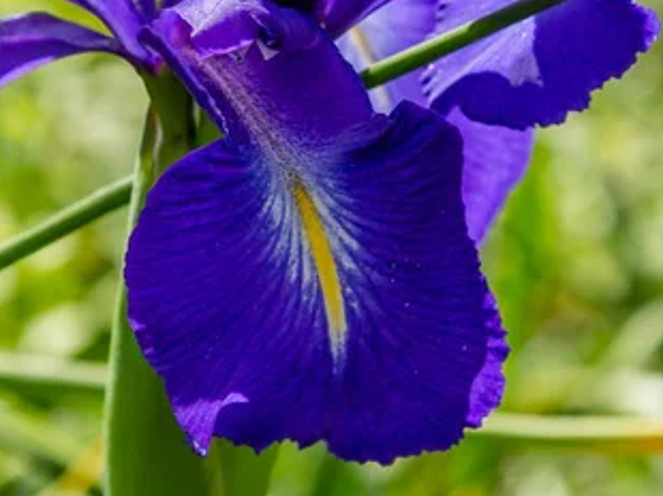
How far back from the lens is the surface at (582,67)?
12.2 inches.
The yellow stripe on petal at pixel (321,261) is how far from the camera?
10.9 inches.
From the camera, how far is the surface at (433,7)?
13.0 inches.
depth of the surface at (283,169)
11.3 inches.
